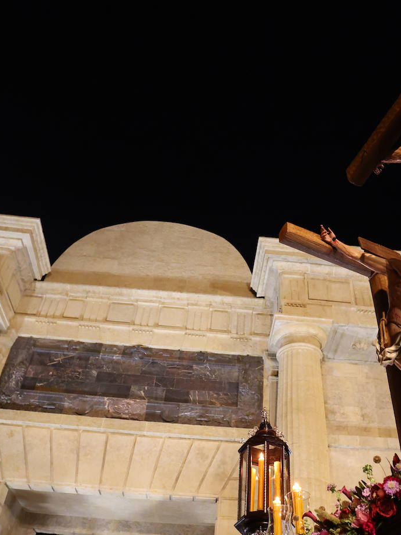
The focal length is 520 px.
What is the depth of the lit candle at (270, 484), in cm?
488.3
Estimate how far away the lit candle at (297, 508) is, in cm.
369.5
